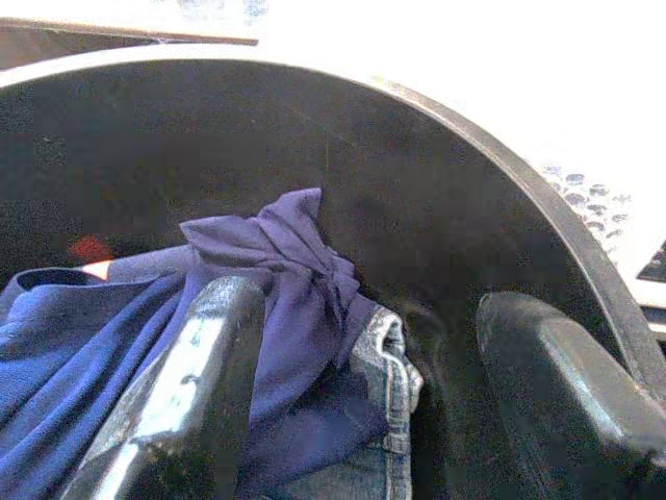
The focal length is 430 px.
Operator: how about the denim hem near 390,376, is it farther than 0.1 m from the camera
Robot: yep
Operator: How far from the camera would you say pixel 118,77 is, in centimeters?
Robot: Pixel 118,77 lies at roughly 18.4 cm from the camera.
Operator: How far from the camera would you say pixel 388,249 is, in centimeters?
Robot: The distance between the lens and pixel 388,249 is 24.2 cm.
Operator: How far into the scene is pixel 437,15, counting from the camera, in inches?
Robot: Relative to the camera, pixel 437,15 sits at a depth of 5.9 in.
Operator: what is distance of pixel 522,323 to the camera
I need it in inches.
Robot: The camera sees pixel 522,323 at a depth of 3.2 in.
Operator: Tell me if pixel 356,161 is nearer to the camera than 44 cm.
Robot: yep
